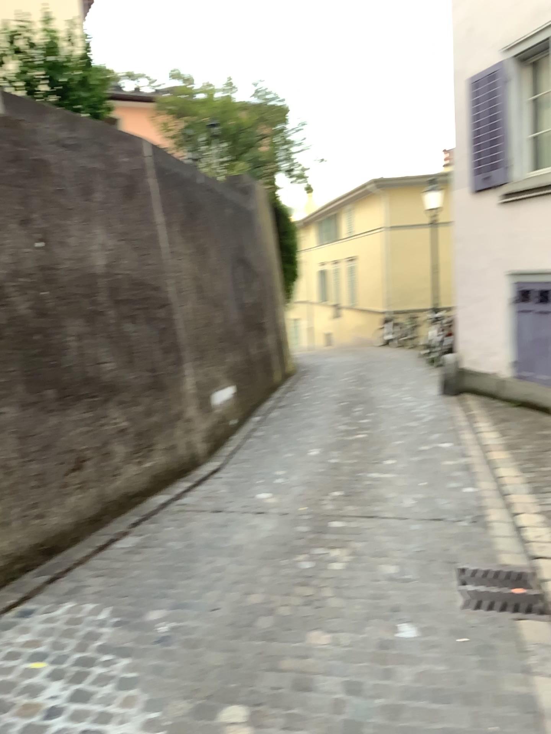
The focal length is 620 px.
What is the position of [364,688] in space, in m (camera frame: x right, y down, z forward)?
(0.32, 1.19, 2.27)

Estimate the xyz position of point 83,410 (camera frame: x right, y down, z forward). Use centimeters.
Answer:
(-123, 29, 391)

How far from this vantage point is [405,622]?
2713 millimetres

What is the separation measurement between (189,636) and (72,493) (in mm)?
1445

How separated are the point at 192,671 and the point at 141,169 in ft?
12.4

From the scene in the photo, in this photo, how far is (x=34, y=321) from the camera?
11.7 ft

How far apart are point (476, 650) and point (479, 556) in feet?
3.06

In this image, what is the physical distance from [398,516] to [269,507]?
2.88 feet

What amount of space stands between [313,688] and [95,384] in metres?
2.47

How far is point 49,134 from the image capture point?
389cm

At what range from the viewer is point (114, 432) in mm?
4227

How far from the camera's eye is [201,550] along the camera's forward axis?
3562 mm

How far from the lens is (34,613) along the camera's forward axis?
2902mm

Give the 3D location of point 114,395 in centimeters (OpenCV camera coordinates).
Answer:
(-112, 21, 427)

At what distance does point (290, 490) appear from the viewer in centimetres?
460

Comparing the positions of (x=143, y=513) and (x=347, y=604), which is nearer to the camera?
(x=347, y=604)

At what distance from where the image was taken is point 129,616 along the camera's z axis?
112 inches

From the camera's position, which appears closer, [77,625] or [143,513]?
[77,625]

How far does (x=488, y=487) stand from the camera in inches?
177

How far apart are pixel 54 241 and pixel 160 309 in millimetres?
1284
